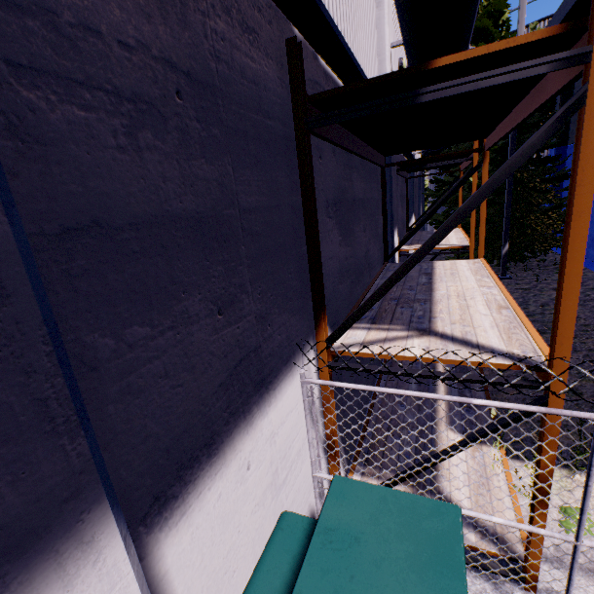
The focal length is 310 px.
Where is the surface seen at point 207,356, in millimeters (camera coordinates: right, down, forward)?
(-462, 311, 1603)

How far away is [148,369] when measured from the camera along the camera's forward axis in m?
1.26

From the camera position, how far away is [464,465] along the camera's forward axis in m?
4.01

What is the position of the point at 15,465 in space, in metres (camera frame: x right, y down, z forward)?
(-0.63, 0.38, 0.68)

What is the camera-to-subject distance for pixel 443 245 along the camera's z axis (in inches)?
324

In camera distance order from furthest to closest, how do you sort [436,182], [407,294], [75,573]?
[436,182] → [407,294] → [75,573]

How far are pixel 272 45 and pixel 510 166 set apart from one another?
1841 mm

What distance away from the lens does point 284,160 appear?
7.96 feet

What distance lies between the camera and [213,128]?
5.38 ft

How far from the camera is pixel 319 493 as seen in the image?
323cm

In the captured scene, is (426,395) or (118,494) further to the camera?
(426,395)

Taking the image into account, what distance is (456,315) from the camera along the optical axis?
3553 millimetres

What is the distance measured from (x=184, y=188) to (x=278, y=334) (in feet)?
4.08

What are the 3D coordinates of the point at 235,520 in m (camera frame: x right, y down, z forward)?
(-0.37, 1.33, 1.83)

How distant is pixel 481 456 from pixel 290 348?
11.1ft

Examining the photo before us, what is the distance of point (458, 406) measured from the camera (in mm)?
5124

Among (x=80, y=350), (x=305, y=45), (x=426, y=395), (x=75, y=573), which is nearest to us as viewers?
(x=75, y=573)

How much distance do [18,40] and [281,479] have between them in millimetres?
2715

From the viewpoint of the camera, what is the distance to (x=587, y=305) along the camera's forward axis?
9.10 m

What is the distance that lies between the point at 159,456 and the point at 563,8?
2153 cm

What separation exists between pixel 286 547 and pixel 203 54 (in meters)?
3.00

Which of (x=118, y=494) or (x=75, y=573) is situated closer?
(x=75, y=573)

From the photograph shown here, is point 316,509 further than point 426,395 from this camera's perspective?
Yes
